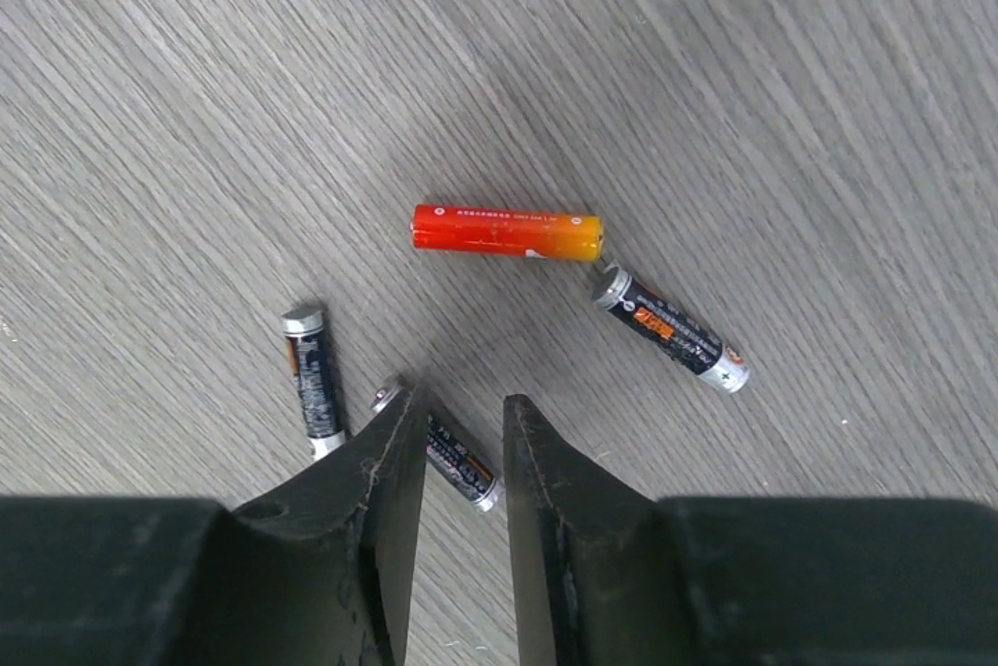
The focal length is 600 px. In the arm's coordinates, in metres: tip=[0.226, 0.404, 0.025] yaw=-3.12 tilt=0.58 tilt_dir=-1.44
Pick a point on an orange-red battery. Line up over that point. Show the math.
Orange-red battery: at (460, 229)
Where the gripper would land: (465, 387)
Error right in the picture ≈ 0.000 m
Error up in the picture ≈ 0.043 m
Picture right, in the arm's axes = (cos(yaw), sin(yaw)) = (cos(-3.12), sin(-3.12)) = (-1.000, -0.022)
Picture up, in the arm's axes = (-sin(yaw), cos(yaw)) = (0.022, -1.000)
Move = error right × picture right + error up × picture up = 0.000 × (-1.000, -0.022) + 0.043 × (0.022, -1.000) = (0.001, -0.043) m
Goal = tip + move = (0.226, 0.404) + (0.001, -0.043) = (0.227, 0.361) m
Distance to move = √(0.001² + (-0.043)²) = 0.043 m
Lined up already (within 0.02 m)? 0.043 ≥ 0.02, so no
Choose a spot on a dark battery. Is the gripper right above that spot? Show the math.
Dark battery: at (624, 297)
Where the gripper would land: (465, 387)
Error right in the picture ≈ 0.038 m
Error up in the picture ≈ 0.028 m
Picture right, in the arm's axes = (cos(yaw), sin(yaw)) = (cos(-3.12), sin(-3.12)) = (-1.000, -0.022)
Picture up, in the arm's axes = (-sin(yaw), cos(yaw)) = (0.022, -1.000)
Move = error right × picture right + error up × picture up = 0.038 × (-1.000, -0.022) + 0.028 × (0.022, -1.000) = (-0.037, -0.029) m
Goal = tip + move = (0.226, 0.404) + (-0.037, -0.029) = (0.189, 0.375) m
Distance to move = √((-0.037)² + (-0.029)²) = 0.047 m
Lined up (within 0.02 m)? 0.047 ≥ 0.02, so no
